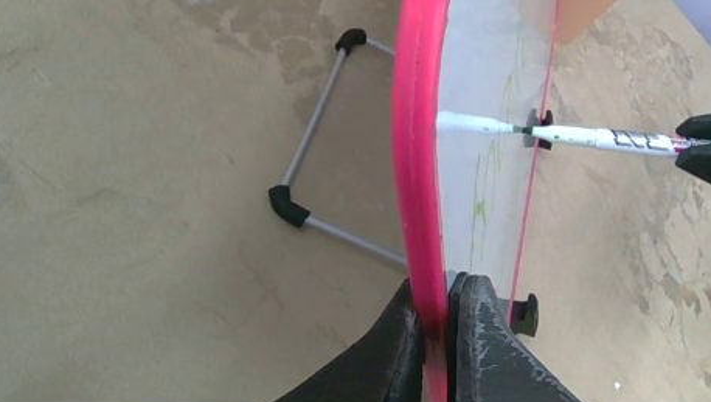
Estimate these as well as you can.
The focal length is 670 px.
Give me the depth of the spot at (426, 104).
Roughly 10.2 centimeters.
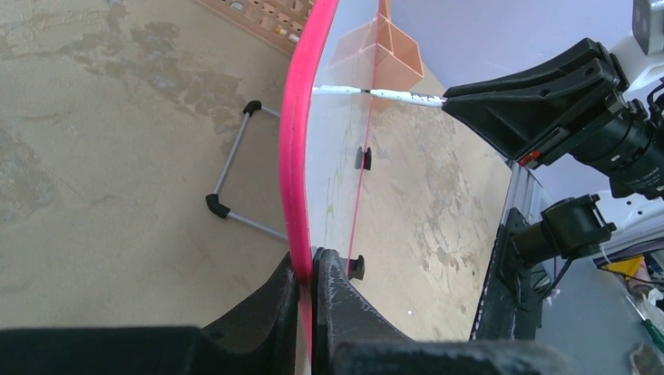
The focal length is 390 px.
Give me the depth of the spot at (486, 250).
Roughly 63.1 centimeters.
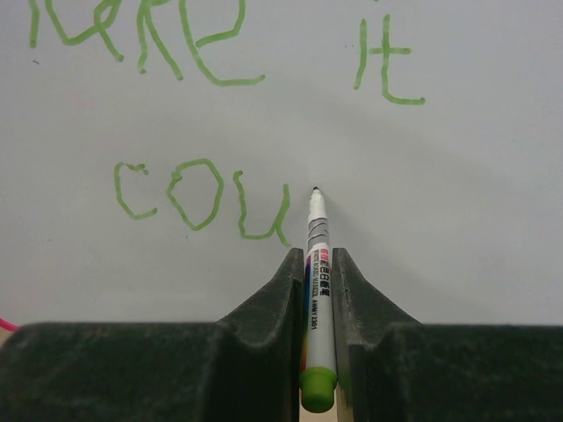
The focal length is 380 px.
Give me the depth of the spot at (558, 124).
Roughly 19.3 centimeters.
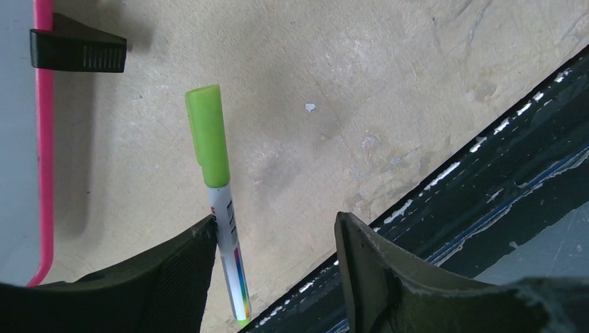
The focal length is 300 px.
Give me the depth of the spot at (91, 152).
Roughly 16.6 centimeters.
